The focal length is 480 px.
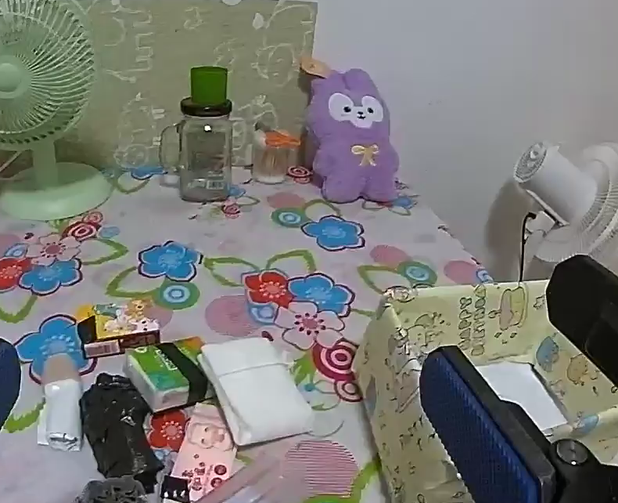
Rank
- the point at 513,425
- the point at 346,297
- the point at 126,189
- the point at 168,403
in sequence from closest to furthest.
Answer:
the point at 513,425, the point at 168,403, the point at 346,297, the point at 126,189

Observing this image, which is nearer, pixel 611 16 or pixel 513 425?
pixel 513 425

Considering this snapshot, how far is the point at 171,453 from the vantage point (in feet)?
1.066

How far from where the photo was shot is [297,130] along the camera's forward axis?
81.1 cm

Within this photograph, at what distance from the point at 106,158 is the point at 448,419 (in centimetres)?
76.9

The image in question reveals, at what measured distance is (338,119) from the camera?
2.336 feet

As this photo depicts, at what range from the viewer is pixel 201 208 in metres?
0.659

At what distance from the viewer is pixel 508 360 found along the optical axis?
42.5 centimetres

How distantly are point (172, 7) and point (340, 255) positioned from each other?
45.2 centimetres

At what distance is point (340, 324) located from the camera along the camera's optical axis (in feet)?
1.577

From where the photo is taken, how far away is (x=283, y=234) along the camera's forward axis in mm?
621

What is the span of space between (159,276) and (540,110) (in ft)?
2.774

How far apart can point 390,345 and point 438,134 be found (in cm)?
65.2

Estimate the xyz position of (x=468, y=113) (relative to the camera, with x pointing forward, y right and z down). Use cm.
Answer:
(87.9, 32.0, -25.8)

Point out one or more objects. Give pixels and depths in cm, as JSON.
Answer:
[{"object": "yellow paper-wrapped box", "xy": [409, 432], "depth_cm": 28.7}, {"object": "purple plush rabbit", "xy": [354, 142], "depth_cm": 70.8}, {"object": "white floor fan", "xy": [581, 201], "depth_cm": 80.9}, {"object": "green tissue pack", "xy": [170, 374], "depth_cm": 34.7}, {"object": "green desk fan", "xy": [14, 95], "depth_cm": 44.8}, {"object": "black crumpled bag", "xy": [117, 425], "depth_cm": 30.1}]

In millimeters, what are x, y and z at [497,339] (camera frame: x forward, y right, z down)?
(408, 172, 81)

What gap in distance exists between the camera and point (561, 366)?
0.389 m

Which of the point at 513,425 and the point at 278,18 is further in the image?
the point at 278,18
